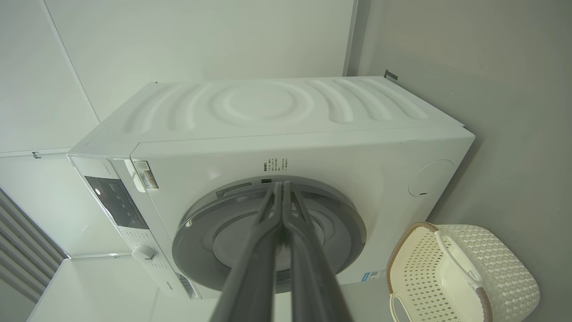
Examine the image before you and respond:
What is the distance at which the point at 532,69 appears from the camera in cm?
26.9

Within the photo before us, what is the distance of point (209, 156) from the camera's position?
316 millimetres
